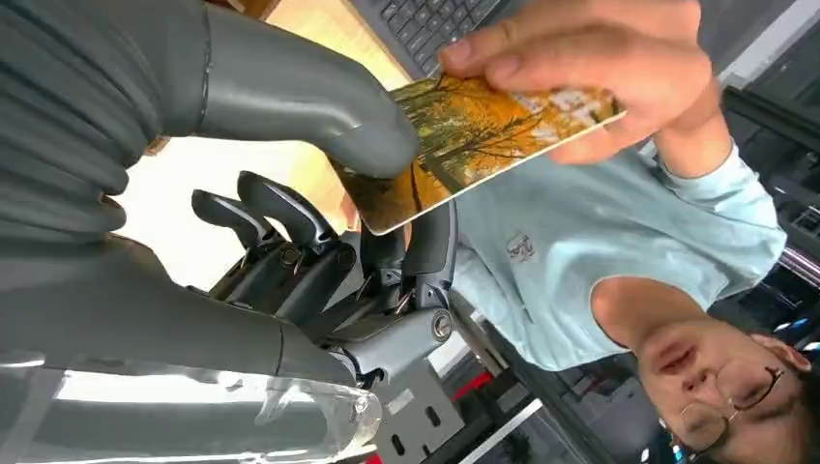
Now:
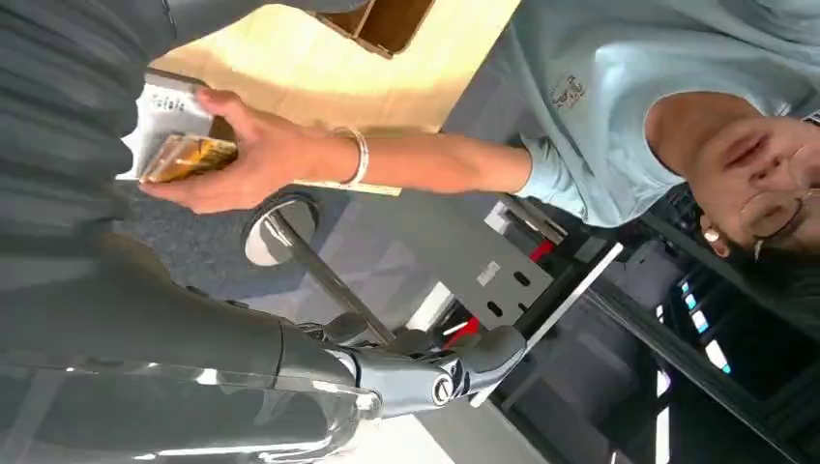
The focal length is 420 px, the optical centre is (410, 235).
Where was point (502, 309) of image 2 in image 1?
[405, 448]
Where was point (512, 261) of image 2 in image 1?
[428, 396]
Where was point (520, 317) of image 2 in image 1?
[424, 460]
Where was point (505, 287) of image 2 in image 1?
[413, 423]
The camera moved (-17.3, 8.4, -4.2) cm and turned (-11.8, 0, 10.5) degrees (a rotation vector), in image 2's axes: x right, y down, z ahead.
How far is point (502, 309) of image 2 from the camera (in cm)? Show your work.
Match in image 1: (405, 448)
Lens distortion: small
Corrected for the turn = (405, 448) rotated by (11.8, 0, -10.5) degrees = (434, 346)
Shift in x = 434 - 502 = -68 px
Pixels from centre = 434 - 410 = 24 px
Depth = (focal length × move right - pixels from centre × move ahead) / shift = (420 × (-17.3) - 24 × (-4.2)) / (-68) = (-7266 - (-100.8)) / (-68) = -7165.2 / (-68) = 105.4 cm
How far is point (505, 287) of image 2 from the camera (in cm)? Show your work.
Match in image 1: (413, 423)
Lens distortion: small
Corrected for the turn = (413, 423) rotated by (11.8, 0, -10.5) degrees = (437, 324)
Shift in x = 437 - 505 = -68 px
Pixels from centre = 437 - 410 = 27 px
Depth = (focal length × move right - pixels from centre × move ahead) / shift = (420 × (-17.3) - 27 × (-4.2)) / (-68) = (-7266 - (-113.4)) / (-68) = -7152.6 / (-68) = 105.2 cm
